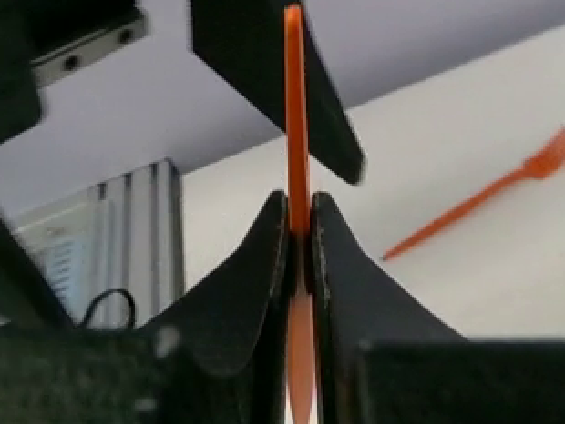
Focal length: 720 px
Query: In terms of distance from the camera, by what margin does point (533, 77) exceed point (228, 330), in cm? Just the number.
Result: 52.5
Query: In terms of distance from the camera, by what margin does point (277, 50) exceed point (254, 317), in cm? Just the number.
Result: 10.2
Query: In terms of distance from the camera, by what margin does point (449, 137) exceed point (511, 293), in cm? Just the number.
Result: 11.0
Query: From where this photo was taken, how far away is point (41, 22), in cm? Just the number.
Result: 18.9
